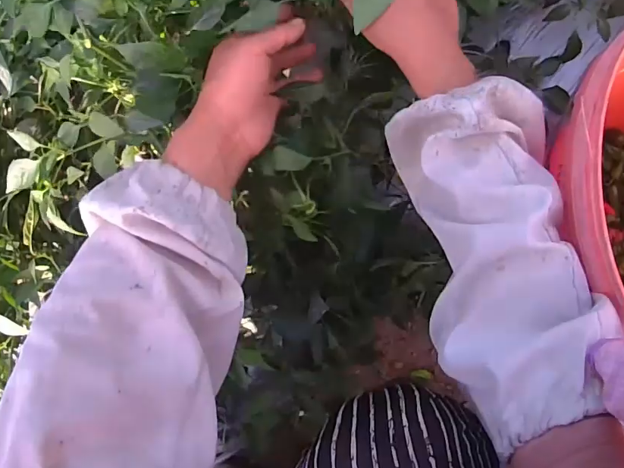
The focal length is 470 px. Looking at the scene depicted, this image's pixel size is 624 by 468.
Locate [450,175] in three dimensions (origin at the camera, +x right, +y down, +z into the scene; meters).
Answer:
(0.094, -0.037, 0.304)

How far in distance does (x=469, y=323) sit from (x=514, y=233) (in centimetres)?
6.8

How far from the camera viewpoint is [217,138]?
33.1 cm

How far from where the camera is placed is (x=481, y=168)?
29.5cm

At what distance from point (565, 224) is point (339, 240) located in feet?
0.635

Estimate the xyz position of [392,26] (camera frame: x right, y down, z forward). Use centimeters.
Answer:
(6.4, -15.4, 32.4)

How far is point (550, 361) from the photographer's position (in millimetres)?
245

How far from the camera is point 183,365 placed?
11.10 inches

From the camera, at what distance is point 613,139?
56.0 cm

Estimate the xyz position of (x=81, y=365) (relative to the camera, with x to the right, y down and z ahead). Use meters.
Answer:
(-0.129, 0.081, 0.238)

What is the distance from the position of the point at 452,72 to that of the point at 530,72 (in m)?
0.321

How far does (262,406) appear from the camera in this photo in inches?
23.10

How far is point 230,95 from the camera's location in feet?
1.081

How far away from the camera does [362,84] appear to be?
0.425 metres

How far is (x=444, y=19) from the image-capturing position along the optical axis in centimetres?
32.2
